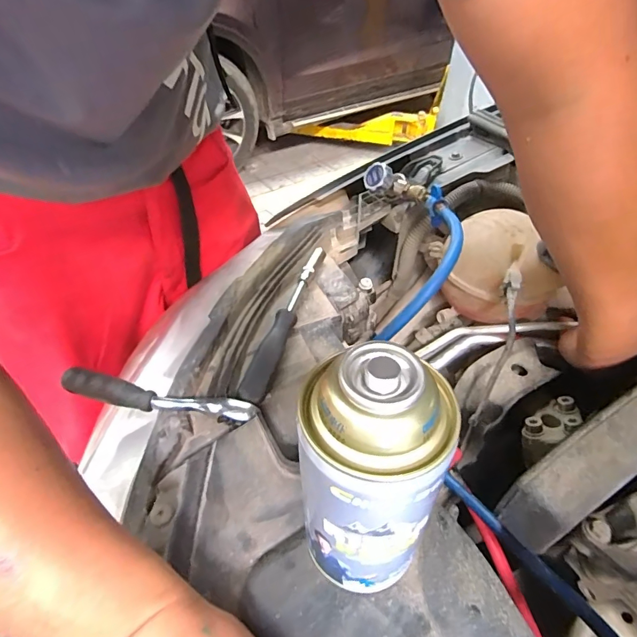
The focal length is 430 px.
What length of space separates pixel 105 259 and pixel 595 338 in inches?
18.67

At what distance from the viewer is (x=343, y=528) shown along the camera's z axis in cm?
17.8

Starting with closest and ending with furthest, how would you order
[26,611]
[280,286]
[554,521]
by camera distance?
[26,611]
[554,521]
[280,286]

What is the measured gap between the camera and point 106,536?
197mm

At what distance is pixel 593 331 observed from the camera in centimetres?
35.0

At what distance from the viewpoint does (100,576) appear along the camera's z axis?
0.612ft

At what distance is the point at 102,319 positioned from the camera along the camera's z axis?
0.492m

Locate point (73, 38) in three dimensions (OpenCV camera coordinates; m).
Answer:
(-0.109, -0.124, 0.189)

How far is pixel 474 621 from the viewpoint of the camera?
0.706 ft

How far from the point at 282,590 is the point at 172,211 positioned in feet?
1.288

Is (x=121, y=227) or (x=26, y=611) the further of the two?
(x=121, y=227)

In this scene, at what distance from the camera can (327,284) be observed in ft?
1.446

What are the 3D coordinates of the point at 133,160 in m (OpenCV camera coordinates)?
(-0.145, -0.124, 0.334)

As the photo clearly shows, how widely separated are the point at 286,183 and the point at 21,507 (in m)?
2.468

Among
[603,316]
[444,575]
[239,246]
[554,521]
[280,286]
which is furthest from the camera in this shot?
[239,246]

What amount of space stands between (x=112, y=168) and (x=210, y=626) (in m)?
0.306

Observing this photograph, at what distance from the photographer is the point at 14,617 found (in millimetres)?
176

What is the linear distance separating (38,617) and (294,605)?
11.9cm

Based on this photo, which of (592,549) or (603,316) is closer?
(592,549)

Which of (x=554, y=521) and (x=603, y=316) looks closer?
(x=554, y=521)

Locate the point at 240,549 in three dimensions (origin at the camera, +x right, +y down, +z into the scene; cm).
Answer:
(-4.8, 14.2, 26.2)

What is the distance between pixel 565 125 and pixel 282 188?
234.0 cm

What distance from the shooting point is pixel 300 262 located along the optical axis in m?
0.448
